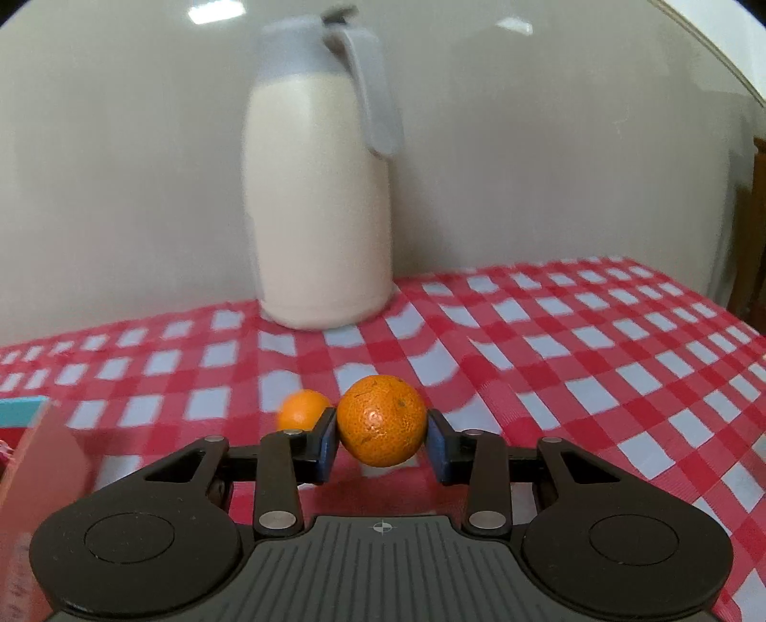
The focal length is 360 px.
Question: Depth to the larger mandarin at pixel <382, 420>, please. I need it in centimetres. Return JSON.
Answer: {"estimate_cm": 12.3}

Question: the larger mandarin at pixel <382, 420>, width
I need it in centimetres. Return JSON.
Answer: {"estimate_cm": 3.3}

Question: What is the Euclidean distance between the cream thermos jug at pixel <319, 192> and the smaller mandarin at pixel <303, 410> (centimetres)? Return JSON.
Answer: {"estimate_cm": 15.8}

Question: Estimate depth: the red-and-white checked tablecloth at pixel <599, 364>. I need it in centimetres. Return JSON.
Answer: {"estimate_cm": 24.6}

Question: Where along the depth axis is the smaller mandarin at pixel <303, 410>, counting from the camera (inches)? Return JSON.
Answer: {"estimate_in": 7.2}

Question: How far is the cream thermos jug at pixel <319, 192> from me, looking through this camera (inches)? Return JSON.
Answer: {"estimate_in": 9.7}

